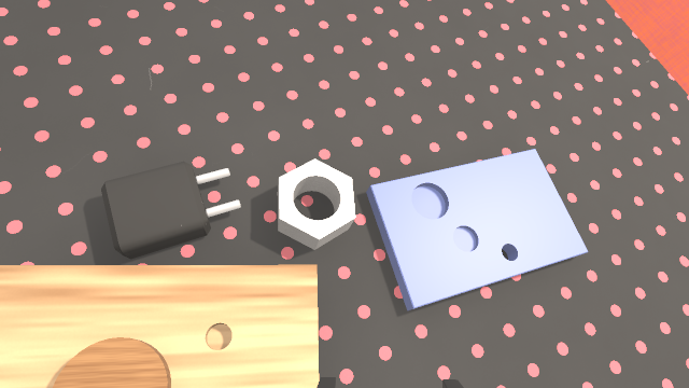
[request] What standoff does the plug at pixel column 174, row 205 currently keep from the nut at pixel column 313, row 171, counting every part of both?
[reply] 1.9 centimetres
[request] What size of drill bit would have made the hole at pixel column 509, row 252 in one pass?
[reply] 1.0 centimetres
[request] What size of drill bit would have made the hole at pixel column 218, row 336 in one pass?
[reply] 1.0 centimetres
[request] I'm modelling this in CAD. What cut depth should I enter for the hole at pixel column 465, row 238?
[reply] 0.3 centimetres
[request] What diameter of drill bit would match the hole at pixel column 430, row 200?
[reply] 2.2 centimetres
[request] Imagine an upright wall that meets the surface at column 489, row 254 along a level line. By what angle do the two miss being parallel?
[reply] 90°
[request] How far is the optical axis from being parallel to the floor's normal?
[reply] 25°
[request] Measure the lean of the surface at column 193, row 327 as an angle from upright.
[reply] 90°
